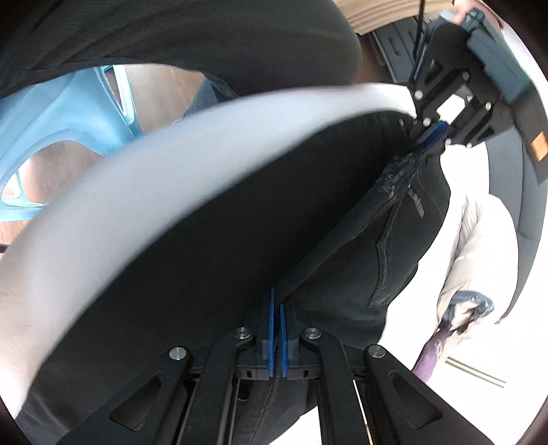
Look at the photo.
Checking: how far is pixel (275, 248) from pixel (168, 373) (m)?
0.105
Which of pixel (378, 391) or pixel (294, 210) is the shorter distance from the camera?
pixel (378, 391)
In this picture, how far from the camera is pixel (168, 373) (m)?
0.051
